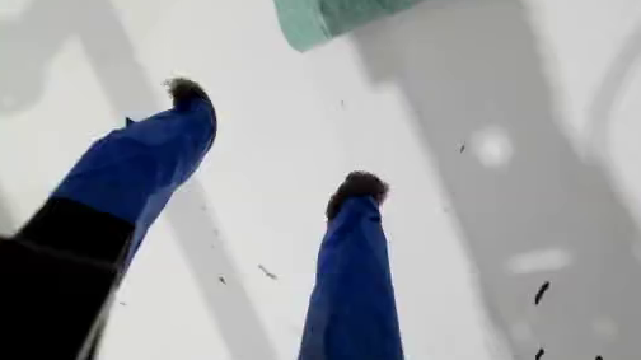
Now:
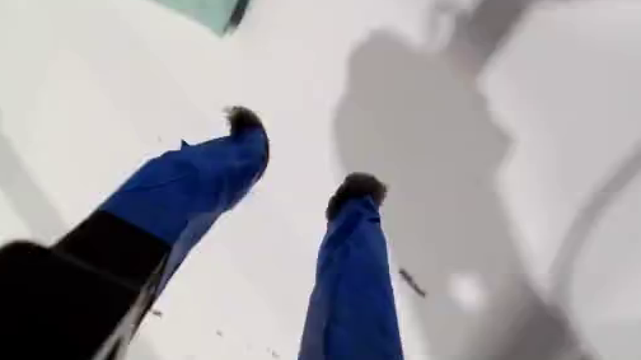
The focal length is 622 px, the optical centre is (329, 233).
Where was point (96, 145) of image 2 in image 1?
[253, 131]
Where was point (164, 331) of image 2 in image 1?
[284, 331]
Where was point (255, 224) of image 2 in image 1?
[436, 287]
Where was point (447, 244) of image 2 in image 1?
out of view
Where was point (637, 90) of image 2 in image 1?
out of view
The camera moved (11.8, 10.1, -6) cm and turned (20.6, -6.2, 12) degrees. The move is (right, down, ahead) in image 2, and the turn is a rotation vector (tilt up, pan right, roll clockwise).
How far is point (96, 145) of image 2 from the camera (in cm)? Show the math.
In image 1: (253, 131)
Lens distortion: small
Without the rotation = (253, 131) rotated by (-20.6, 6.2, -12) degrees = (325, 367)
Shift in x = 325 - 96 = 229 px
Pixels from centre = 325 - 329 = -4 px
Depth = (focal length · move right - pixels from centre · move ahead) / shift = (622 · 11.8 - (-4) · (-6)) / 229 = (7339.6 - 24) / 229 = 7315.6 / 229 = 31.9 cm
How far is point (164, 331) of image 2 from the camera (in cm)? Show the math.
In image 1: (284, 331)
Lens distortion: small
Without the rotation = (284, 331) rotated by (-20.6, 6.2, -12) degrees = (400, 585)
Shift in y = 585 - 331 = 254 px
Pixels from centre = 585 - 233 = 352 px
Depth = (focal length · move down - pixels from centre · move ahead) / shift = (622 · 10.1 - 352 · (-6)) / 254 = (6282.2 - (-2112)) / 254 = 8394.2 / 254 = 33.0 cm
